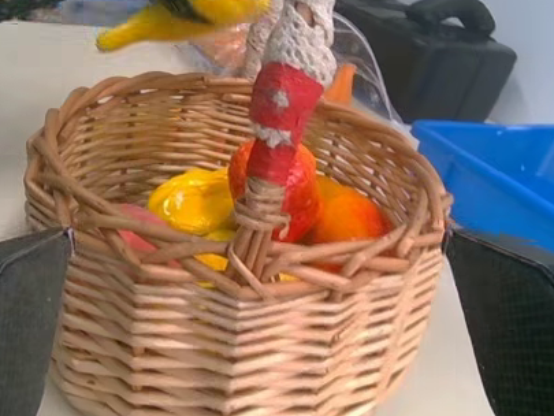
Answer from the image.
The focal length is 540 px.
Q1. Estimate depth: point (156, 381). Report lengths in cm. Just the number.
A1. 19.8

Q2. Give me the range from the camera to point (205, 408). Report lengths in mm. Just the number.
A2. 207

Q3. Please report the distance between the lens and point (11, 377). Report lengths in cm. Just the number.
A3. 6.9

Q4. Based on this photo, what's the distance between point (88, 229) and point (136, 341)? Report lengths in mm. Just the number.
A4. 44

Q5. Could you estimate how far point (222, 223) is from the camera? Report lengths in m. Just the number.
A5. 0.301

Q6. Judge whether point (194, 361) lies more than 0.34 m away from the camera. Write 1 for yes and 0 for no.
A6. 0

